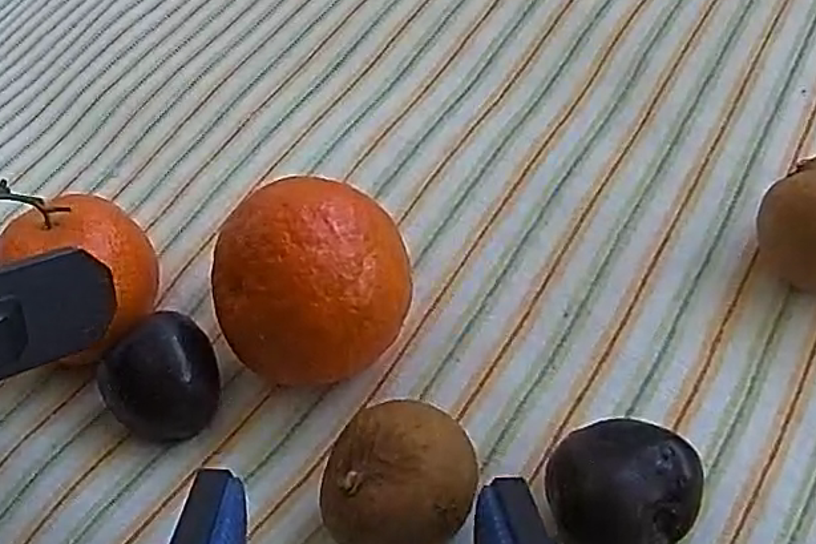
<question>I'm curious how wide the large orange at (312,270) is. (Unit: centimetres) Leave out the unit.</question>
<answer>3.6</answer>
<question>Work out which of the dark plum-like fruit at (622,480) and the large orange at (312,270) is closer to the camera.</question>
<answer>dark plum-like fruit</answer>
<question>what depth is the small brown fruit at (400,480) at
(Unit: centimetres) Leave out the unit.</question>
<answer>12.3</answer>
